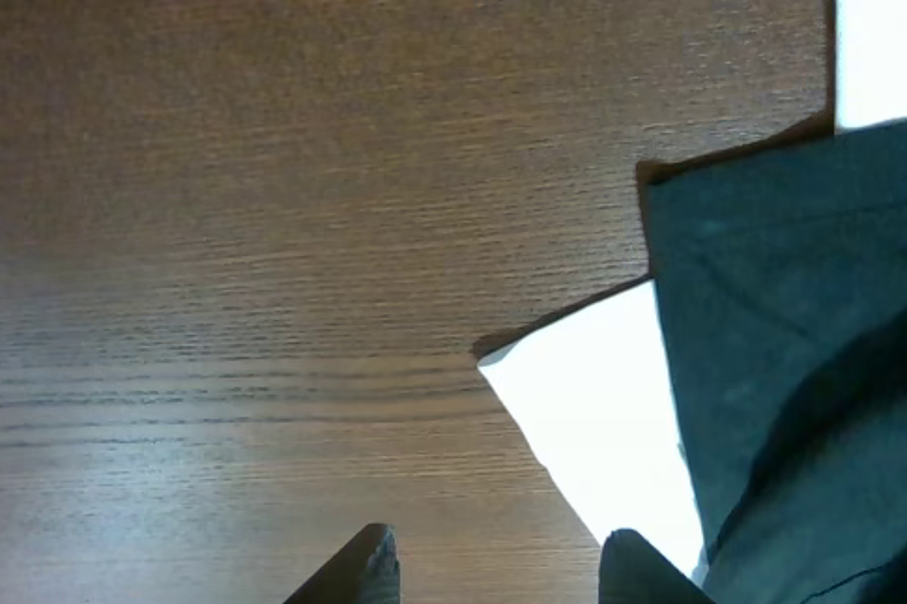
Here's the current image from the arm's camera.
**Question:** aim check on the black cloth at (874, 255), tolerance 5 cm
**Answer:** no

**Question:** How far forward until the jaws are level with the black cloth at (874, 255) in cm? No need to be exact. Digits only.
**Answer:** 10

